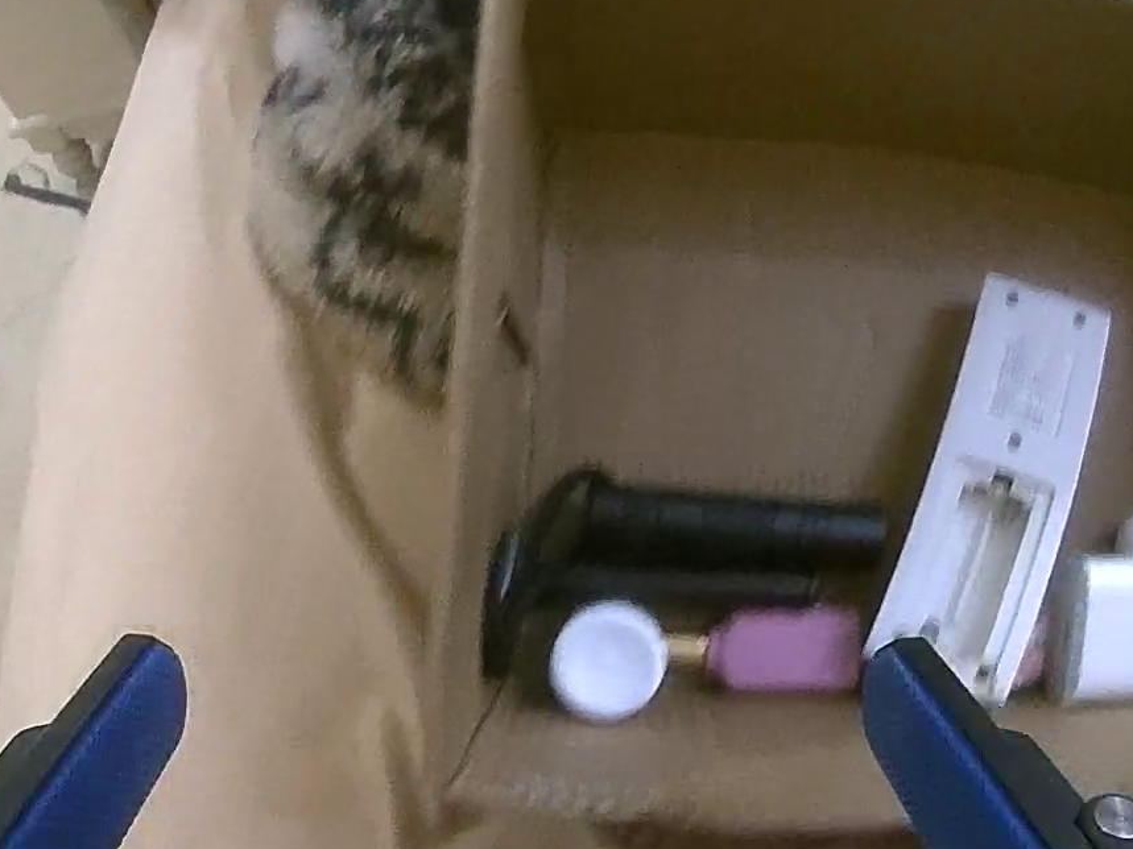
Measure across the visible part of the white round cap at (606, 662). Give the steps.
Physical size ≈ 2.8 cm
Endpoints: (549, 662), (668, 662)
Size in the image = 668 - 549 = 119 px
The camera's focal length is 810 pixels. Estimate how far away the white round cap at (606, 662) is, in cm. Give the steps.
Depth = focal length * physical size / size in the image = 810 * 2.8 / 119 = 19.1 cm
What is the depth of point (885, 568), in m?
0.223
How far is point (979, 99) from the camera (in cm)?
20.6
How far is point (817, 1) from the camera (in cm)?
17.7
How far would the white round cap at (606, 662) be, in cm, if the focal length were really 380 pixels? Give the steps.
Depth = focal length * physical size / size in the image = 380 * 2.8 / 119 = 8.9 cm
